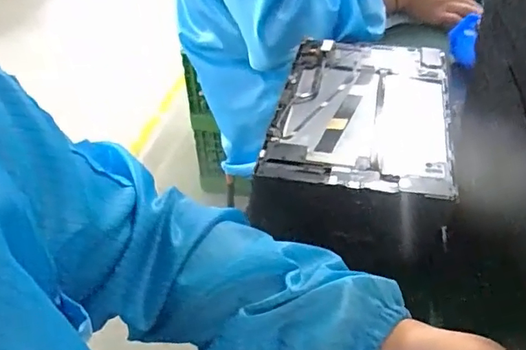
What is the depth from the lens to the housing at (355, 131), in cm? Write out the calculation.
Edges: (259, 154), (453, 154)
Real size parallel to the image plane ≈ 17.2 cm
Size in the image = 453 - 259 = 194 px
Focal length ≈ 490 px
Depth = focal length · real size / size in the image = 490 · 17.2 / 194 = 43.4 cm
